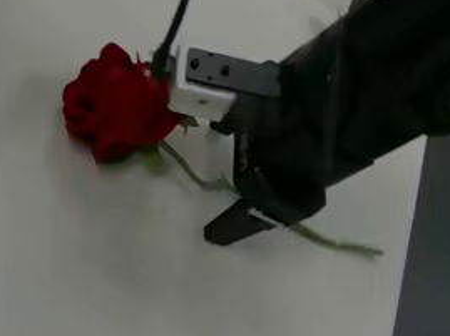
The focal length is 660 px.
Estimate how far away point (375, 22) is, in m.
0.334
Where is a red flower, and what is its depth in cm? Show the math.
Position in the image: (114, 106)
Endpoints: (80, 70), (154, 144)
Span in the image = sqrt((154 - 80)^2 + (144 - 70)^2) = 105 px
Physical span: about 7.7 cm
Distance from the camera = focal length * physical span / span in the image = 660 * 7.7 / 105 = 48.4 cm
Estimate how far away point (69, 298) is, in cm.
40.8
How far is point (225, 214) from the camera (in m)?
0.464
